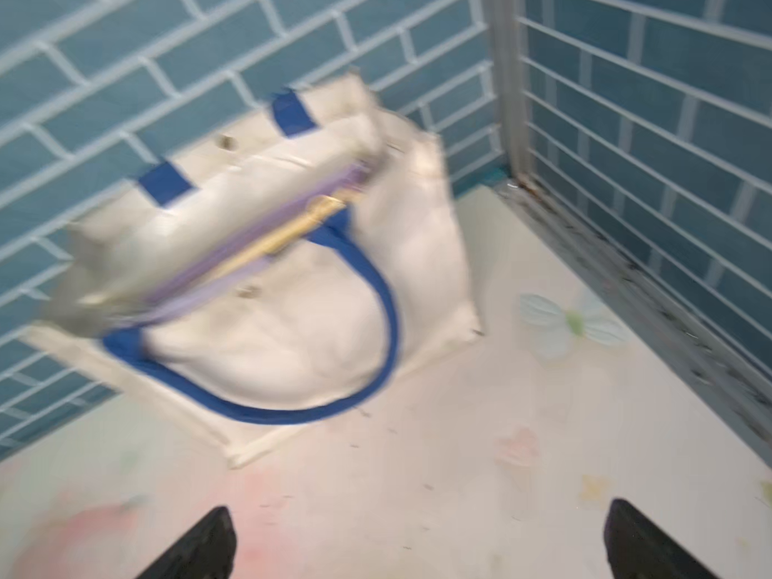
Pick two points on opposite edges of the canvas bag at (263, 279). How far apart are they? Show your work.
Physical span ~ 30.5 cm
Endpoints: (90, 374), (447, 179)
Span in pixels = sqrt((447 - 90)**2 + (374 - 179)**2) = 407 px
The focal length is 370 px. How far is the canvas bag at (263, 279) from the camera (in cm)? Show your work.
Distance = focal length * physical span / span in pixels = 370 * 30.5 / 407 = 27.7 cm
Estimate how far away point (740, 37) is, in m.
0.253
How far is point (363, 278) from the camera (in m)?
0.268
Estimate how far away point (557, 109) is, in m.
0.453
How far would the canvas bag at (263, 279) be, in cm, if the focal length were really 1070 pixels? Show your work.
Distance = focal length * physical span / span in pixels = 1070 * 30.5 / 407 = 80.2 cm
